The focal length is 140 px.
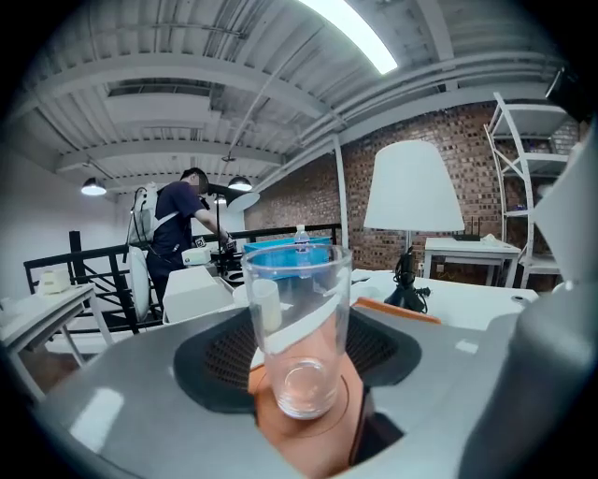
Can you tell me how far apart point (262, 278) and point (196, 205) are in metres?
0.93

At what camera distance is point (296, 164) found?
3160 mm

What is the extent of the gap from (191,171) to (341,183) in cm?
206.6

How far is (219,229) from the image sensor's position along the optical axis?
2.096 ft

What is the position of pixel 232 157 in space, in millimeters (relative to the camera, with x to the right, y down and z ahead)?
(-1362, -1678, 2511)

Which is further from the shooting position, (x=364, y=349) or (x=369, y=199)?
(x=369, y=199)

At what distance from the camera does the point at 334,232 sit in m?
2.39

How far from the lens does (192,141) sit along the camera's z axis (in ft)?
7.24

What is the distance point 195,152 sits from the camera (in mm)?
2285

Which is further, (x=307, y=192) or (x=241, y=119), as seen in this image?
(x=307, y=192)

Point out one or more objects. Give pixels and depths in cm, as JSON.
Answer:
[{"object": "person", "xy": [178, 224], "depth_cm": 71.2}]

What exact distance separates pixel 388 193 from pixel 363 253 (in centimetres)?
215.6

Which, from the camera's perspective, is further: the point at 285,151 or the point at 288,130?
the point at 285,151

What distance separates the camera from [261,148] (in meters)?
3.07

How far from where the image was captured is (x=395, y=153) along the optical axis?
210 mm

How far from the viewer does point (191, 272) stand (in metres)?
0.41

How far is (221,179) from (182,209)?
4363mm

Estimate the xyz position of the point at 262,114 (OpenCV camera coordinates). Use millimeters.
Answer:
(-634, -2169, 1943)
